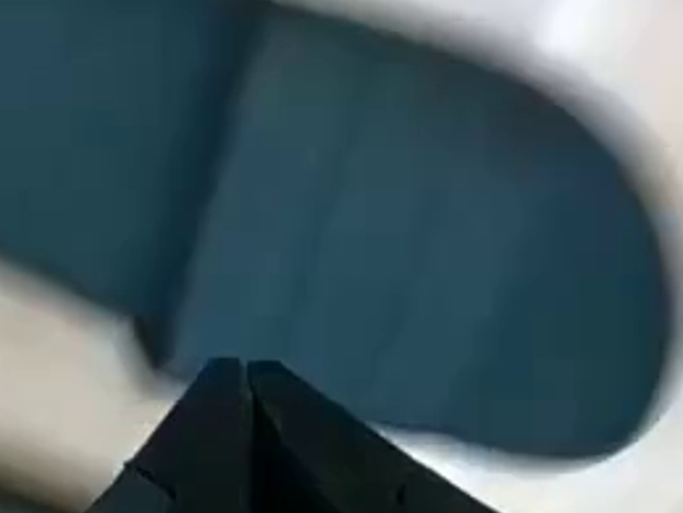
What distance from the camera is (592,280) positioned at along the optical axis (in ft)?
0.733

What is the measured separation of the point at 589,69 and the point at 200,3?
98mm

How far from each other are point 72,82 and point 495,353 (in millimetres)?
123

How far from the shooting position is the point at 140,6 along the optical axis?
0.196 meters

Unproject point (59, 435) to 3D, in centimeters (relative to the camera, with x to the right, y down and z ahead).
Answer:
(-8.1, 5.2, 23.3)

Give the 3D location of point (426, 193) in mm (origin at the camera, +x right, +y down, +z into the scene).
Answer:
(19, -15, 213)

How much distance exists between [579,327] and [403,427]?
49 millimetres

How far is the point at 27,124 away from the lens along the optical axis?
0.194 meters

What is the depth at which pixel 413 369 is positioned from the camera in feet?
0.718

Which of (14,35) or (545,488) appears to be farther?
(545,488)

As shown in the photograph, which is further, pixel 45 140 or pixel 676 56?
pixel 676 56

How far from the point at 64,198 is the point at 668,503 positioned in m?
0.186

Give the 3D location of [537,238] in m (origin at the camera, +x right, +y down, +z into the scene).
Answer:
(0.045, -0.004, 0.218)

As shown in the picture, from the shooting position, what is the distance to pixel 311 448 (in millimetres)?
80

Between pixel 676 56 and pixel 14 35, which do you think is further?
pixel 676 56

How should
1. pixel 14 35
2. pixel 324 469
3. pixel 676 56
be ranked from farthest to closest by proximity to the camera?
pixel 676 56 > pixel 14 35 > pixel 324 469

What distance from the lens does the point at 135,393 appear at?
23.3cm

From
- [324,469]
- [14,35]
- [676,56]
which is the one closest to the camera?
[324,469]

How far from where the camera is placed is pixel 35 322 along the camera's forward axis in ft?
0.736

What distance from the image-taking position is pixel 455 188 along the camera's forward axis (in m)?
0.214

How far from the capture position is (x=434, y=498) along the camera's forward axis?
7.1 cm

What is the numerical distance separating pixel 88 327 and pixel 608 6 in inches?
6.14
